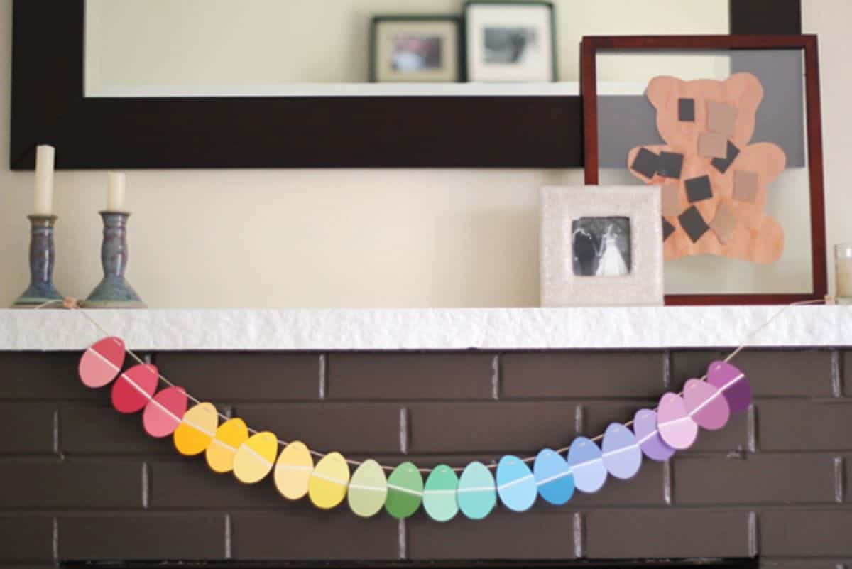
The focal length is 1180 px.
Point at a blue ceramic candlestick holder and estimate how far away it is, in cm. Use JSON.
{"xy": [114, 268], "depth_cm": 144.7}
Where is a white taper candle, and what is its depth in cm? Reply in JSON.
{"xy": [44, 180], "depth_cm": 143.6}
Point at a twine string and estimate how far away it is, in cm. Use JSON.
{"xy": [72, 303], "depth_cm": 138.0}
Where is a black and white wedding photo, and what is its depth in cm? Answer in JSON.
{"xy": [601, 246], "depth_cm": 142.6}
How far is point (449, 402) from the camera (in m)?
1.36
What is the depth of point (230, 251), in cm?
154.3
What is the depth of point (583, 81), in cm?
152.0
